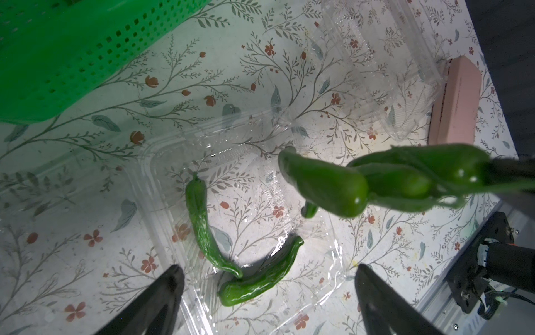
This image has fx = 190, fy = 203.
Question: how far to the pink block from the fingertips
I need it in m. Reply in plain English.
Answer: I estimate 0.399 metres.

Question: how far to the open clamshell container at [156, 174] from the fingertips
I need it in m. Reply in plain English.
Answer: I estimate 0.141 metres.

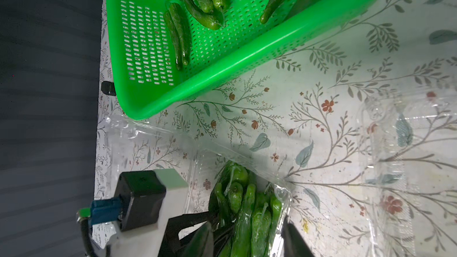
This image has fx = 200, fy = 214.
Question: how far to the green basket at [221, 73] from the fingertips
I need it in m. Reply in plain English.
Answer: I estimate 0.125 metres.

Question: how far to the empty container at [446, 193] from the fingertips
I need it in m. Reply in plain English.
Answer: I estimate 0.180 metres.

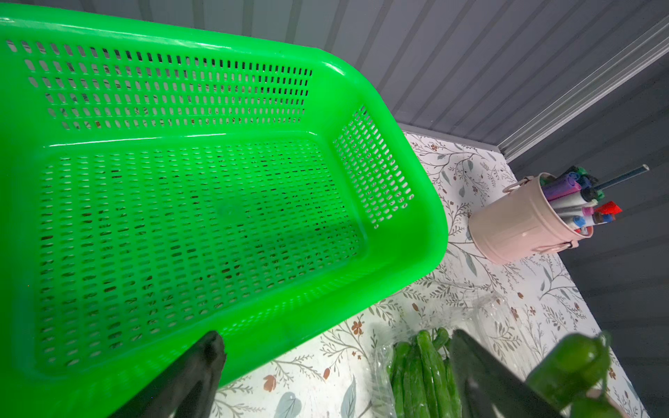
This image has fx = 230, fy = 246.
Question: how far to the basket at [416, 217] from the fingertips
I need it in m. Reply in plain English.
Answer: I estimate 0.181 metres.

